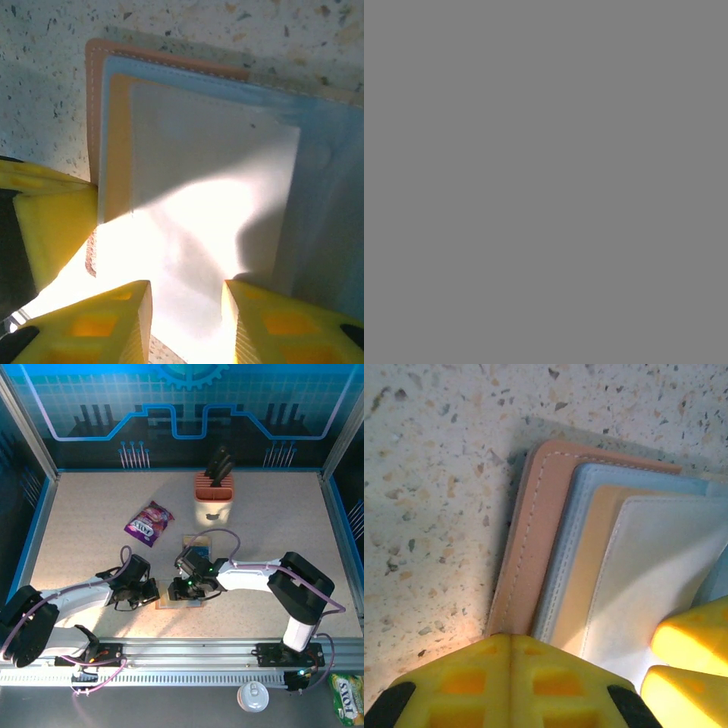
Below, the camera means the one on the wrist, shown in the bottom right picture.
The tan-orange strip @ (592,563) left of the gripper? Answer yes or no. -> no
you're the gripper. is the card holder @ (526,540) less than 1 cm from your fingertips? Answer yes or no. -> no
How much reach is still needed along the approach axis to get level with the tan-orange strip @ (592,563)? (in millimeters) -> approximately 13 mm
